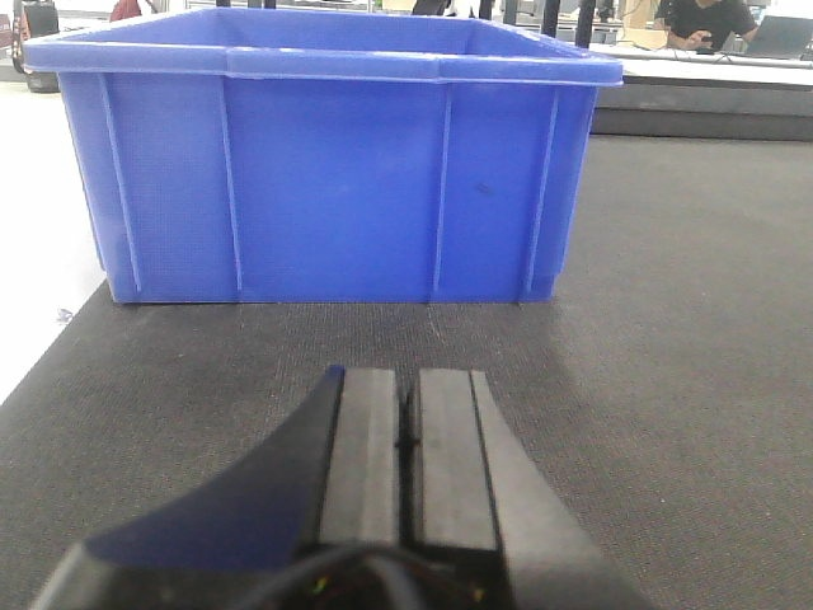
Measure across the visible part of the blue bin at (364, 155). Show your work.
True size ≈ 31.3 cm
Edge pixels: (78, 155), (583, 155)
Size in the image = 583 - 78 = 505 px
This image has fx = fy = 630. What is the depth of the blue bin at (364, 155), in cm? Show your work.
Depth = focal length · true size / size in the image = 630 · 31.3 / 505 = 39.0 cm
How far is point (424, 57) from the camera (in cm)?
36.3
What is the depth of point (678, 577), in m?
0.248
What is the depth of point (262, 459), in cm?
8.6
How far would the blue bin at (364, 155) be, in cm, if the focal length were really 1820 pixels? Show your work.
Depth = focal length · true size / size in the image = 1820 · 31.3 / 505 = 112.8 cm
